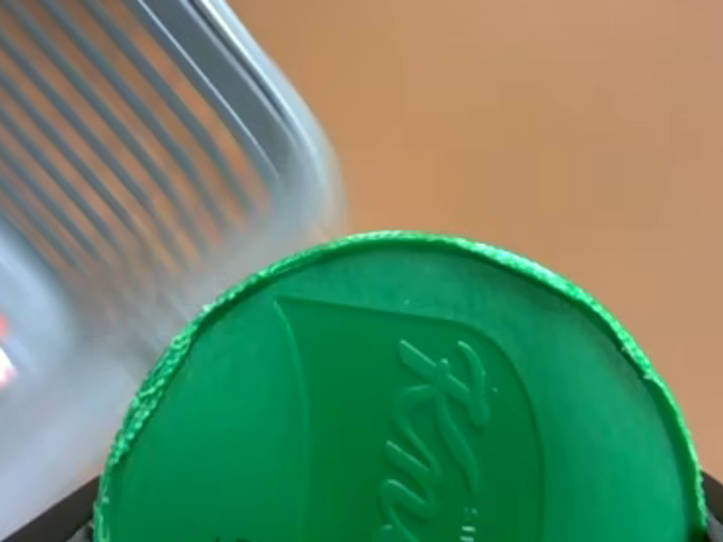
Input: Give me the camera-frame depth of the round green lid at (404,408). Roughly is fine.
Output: Maybe 7 cm.
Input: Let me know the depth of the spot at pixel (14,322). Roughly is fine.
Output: 44 cm.
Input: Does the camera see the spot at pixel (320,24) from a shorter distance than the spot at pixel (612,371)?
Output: no
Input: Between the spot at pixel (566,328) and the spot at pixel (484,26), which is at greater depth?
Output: My answer is the spot at pixel (484,26).
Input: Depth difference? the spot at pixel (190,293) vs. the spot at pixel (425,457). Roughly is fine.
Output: 34 cm behind.
